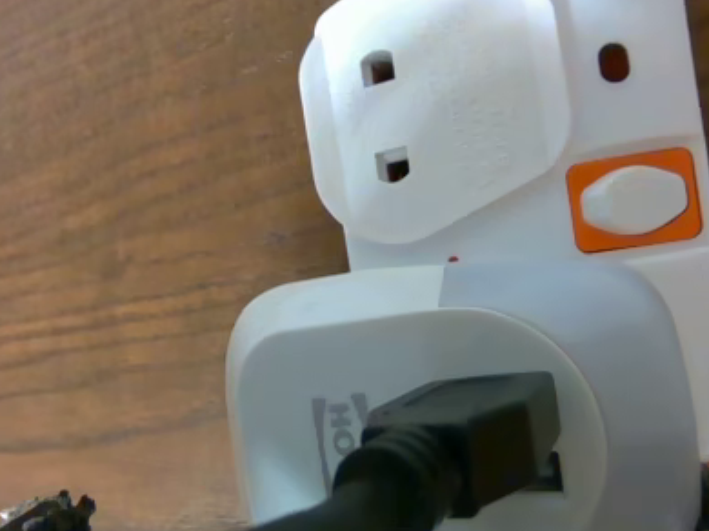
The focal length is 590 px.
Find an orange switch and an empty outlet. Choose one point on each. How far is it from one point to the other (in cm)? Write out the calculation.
Orange switch: pixel (637, 195), depth: about 9.9 cm
Empty outlet: pixel (442, 110), depth: about 10.5 cm
Gap in the image plane: about 3.6 cm
Depth gap = 10.5 - 9.9 = 0.6 cm
Distance = sqrt(gap in the image plane^2 + depth gap^2) = sqrt(3.6^2 + 0.6^2) = 3.6 cm
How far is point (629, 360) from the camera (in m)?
0.072
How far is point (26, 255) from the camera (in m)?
0.185
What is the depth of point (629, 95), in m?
0.098
